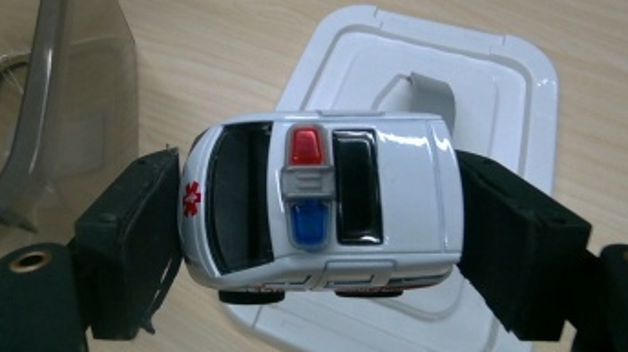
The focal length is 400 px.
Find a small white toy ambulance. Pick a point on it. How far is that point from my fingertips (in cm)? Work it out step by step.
Where the fingertips would meet: at (306, 170), depth ~ 11.2 cm
Small white toy ambulance: at (322, 207), depth ~ 7.3 cm
Ahead = object depth - fingertip depth = 7.3 - 11.2 = -3.9 cm
Right of the fingertips ~ 0.0 cm
Down from the fingertips ~ 0.4 cm
Total distance = sqrt(ahead**2 + right**2 + down**2) = sqrt((-3.9)**2 + 0.0**2 + 0.4**2) = 3.9 cm
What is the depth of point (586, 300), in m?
0.064
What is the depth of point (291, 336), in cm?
20.1
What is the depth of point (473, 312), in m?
0.202
